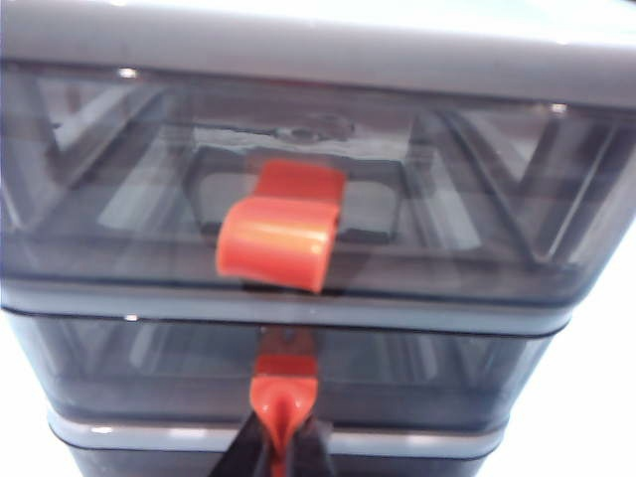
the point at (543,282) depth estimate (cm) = 10.0
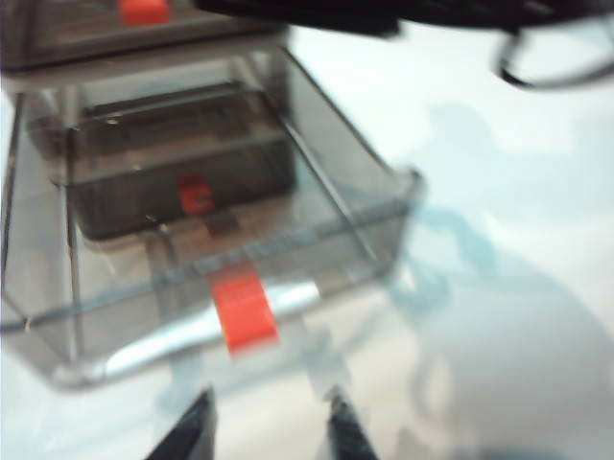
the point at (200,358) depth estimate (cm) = 20.9
